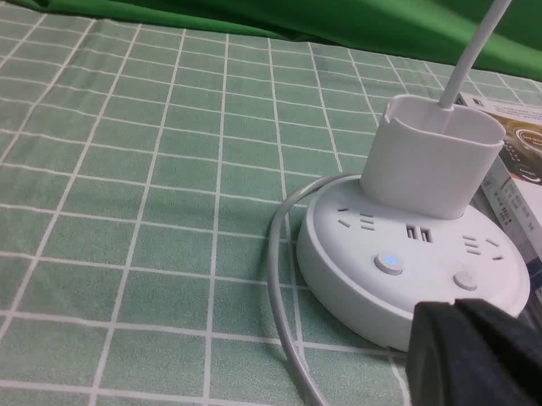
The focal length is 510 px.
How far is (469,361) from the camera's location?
0.093m

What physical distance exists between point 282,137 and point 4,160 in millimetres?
214

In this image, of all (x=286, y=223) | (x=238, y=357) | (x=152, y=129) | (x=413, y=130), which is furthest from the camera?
(x=152, y=129)

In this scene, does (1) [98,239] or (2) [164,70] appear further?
(2) [164,70]

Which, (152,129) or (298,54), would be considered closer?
(152,129)

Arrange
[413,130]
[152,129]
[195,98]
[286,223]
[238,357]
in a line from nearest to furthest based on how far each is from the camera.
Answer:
1. [238,357]
2. [413,130]
3. [286,223]
4. [152,129]
5. [195,98]

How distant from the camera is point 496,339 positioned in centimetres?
9.7

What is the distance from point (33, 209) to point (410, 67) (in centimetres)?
46.6

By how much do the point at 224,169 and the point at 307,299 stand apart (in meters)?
0.134

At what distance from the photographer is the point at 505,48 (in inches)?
25.44

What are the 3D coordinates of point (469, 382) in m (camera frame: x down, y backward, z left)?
(0.030, -0.087, -0.033)

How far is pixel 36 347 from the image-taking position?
0.243m

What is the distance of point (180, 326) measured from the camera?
267 millimetres

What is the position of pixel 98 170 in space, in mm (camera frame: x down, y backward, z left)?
(-23, -358, 121)

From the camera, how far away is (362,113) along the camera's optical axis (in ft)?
1.652

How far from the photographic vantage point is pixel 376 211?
0.322 m

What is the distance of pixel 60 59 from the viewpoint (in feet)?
1.582

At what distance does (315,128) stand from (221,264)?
7.91 inches

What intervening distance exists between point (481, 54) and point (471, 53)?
364mm

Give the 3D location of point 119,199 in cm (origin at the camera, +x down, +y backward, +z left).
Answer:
(-0.2, -33.8, 10.0)

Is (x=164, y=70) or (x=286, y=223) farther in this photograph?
(x=164, y=70)

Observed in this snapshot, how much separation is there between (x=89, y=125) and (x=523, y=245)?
0.323 meters

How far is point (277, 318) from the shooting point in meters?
0.277
